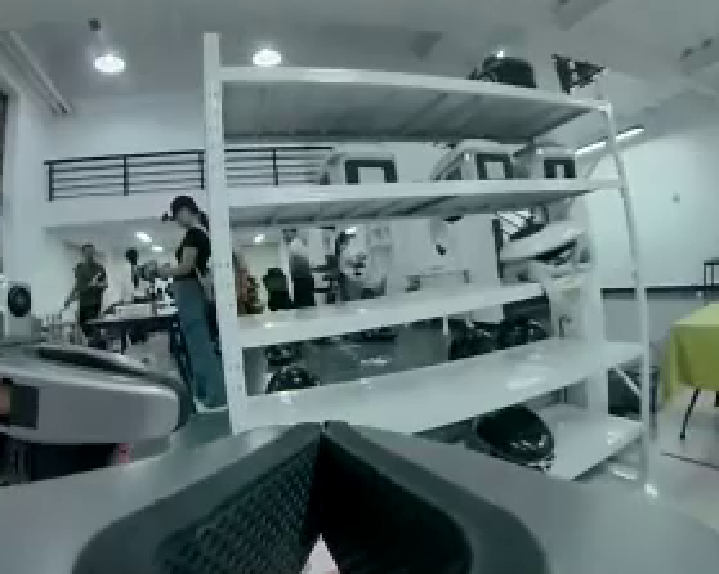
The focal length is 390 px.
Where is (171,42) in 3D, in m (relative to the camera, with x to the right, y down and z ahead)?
(-2.878, -3.740, 4.883)

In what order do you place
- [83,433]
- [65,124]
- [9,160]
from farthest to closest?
[65,124] > [9,160] > [83,433]

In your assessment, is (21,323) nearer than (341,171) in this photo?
Yes

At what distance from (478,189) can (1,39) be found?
261.37 inches

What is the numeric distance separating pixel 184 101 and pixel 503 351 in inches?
286.51

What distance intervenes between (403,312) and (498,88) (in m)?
1.038

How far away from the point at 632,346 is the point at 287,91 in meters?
2.054

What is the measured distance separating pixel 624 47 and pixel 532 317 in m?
2.626

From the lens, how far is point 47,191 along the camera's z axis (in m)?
5.919

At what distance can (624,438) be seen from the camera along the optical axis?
178.4 cm

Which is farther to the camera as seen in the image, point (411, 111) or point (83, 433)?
point (411, 111)

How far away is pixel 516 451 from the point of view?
166.4cm

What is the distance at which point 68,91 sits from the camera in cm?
550.6

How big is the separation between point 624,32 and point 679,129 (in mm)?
2427

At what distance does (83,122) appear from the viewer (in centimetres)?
598.4

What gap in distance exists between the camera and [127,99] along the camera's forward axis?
621.4 centimetres

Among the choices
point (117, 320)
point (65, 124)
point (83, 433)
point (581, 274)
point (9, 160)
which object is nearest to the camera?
point (83, 433)

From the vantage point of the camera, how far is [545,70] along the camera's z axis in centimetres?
235.7

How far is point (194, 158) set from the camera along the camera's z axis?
269.68 inches

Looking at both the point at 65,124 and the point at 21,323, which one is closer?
the point at 21,323

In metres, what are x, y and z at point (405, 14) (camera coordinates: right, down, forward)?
(0.312, -1.642, 2.029)

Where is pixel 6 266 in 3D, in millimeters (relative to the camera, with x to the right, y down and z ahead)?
(-5608, -168, 4845)

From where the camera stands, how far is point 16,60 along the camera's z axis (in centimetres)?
408.9
